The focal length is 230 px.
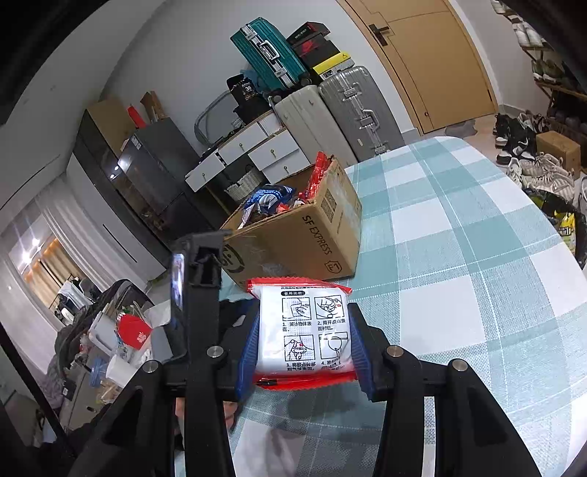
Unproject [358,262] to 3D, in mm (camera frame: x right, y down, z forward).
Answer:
(72, 12, 291)

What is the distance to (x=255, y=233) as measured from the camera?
274 millimetres

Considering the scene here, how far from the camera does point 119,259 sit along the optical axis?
2699 mm

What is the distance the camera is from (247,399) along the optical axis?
0.22 meters

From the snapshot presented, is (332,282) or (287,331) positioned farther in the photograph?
(332,282)

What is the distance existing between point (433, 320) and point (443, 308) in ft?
0.05

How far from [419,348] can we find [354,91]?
5.116 ft

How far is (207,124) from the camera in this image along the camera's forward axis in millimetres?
1833

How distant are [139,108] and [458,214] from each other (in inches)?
121.22

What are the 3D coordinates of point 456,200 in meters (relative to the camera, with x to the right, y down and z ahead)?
(0.222, -0.079, 0.267)

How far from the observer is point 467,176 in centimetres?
28.6

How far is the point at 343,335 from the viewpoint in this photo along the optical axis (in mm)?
100

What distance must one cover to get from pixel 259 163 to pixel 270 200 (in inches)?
58.31

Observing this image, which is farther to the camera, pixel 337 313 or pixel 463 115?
pixel 463 115

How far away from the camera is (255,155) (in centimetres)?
160.5

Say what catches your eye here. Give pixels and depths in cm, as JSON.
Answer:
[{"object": "table", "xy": [458, 257], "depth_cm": 20.7}]

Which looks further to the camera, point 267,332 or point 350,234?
point 350,234

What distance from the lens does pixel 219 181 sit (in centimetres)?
191.1
